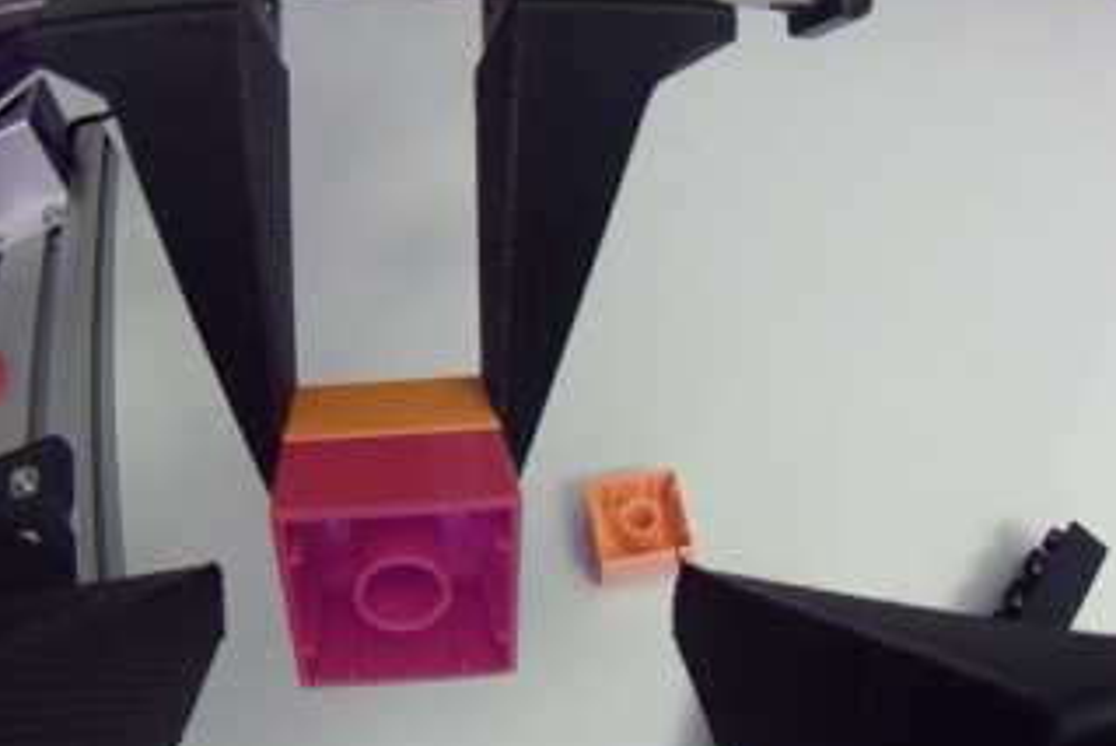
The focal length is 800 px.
- what is distance between the small orange brick at (638, 520) and the red brick at (397, 569)
Answer in cm.
- Around 15.4 centimetres
- To pick up the small orange brick at (638, 520), how wide is it across (cm)?
- Around 3.3 centimetres
- Who's farther from the camera here, the red brick at (397, 569) or the small orange brick at (638, 520)?
- The small orange brick
